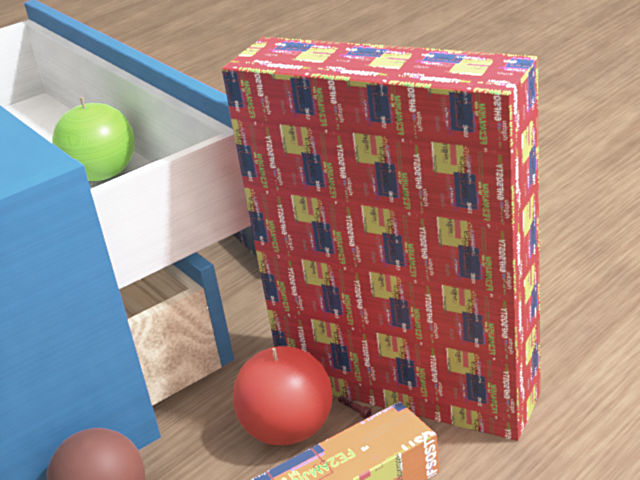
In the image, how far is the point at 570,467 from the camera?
0.688 meters

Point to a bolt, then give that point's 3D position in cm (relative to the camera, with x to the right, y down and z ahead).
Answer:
(356, 407), at (2.8, 12.7, 75.6)

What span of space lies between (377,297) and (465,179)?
0.417 feet

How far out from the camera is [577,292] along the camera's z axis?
853 mm

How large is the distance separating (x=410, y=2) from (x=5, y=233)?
1.013 meters

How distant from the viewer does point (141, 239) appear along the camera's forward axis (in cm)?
71.4

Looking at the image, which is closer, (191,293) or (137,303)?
(191,293)

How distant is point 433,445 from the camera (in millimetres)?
683

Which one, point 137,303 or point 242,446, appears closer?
point 242,446

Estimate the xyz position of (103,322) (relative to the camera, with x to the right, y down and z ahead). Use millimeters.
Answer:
(-151, 57, 693)

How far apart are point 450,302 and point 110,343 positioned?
0.787 feet

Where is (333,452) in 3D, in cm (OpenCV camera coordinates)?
(0.9, 14.4, 67.7)

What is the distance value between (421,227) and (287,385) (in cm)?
15.2

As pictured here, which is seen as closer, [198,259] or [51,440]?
[51,440]

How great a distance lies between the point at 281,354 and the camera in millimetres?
724

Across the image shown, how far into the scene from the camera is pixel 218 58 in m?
1.416

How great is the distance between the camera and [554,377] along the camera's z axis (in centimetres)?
76.7

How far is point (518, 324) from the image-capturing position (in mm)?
665
